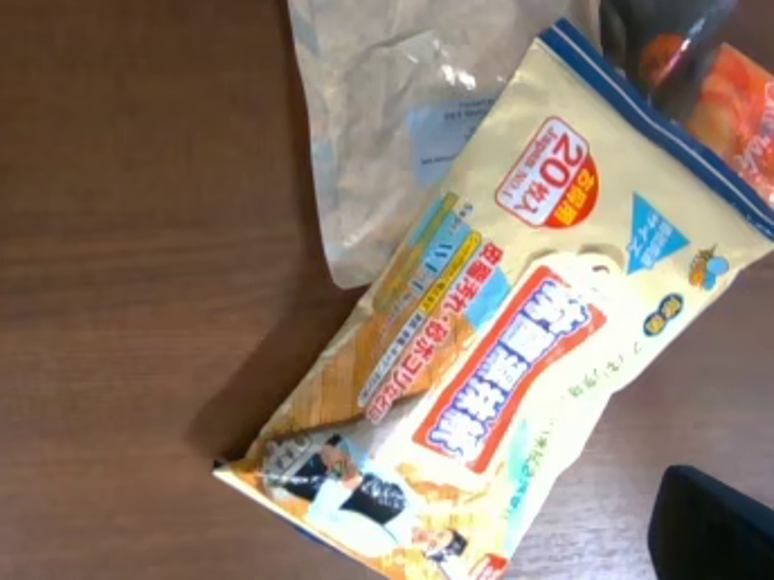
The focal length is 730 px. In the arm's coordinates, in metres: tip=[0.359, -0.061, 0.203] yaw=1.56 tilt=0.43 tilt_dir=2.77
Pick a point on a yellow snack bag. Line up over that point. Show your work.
Yellow snack bag: pixel (590, 230)
Spot straight below the gripper: (212, 306)
Gap right in the image: about 0.139 m
Gap up in the image: about 0.034 m
Image right, in the arm's axes = (cos(yaw), sin(yaw)) = (cos(1.56), sin(1.56)) = (0.011, 1.000)
Image up, in the arm's axes = (-sin(yaw), cos(yaw)) = (-1.000, 0.011)
Move = gap right * image right + gap up * image up = 0.139 * (0.011, 1.000) + 0.034 * (-1.000, 0.011) = (-0.032, 0.139) m
Goal = tip + move = (0.359, -0.061) + (-0.032, 0.139) = (0.327, 0.078) m
Length of the move = sqrt((-0.032)^2 + 0.139^2) = 0.143 m
Already lined up (within 0.02 m)? 0.143 >= 0.02, so no
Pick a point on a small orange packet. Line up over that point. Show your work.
Small orange packet: pixel (759, 124)
Spot straight below the gripper: (212, 306)
Gap right in the image: about 0.231 m
Gap up in the image: about 0.080 m
Image right, in the arm's axes = (cos(yaw), sin(yaw)) = (cos(1.56), sin(1.56)) = (0.011, 1.000)
Image up, in the arm's axes = (-sin(yaw), cos(yaw)) = (-1.000, 0.011)
Move = gap right * image right + gap up * image up = 0.231 * (0.011, 1.000) + 0.080 * (-1.000, 0.011) = (-0.077, 0.232) m
Goal = tip + move = (0.359, -0.061) + (-0.077, 0.232) = (0.282, 0.171) m
Length of the move = sqrt((-0.077)^2 + 0.232^2) = 0.244 m
Already lined up (within 0.02 m)? 0.244 >= 0.02, so no
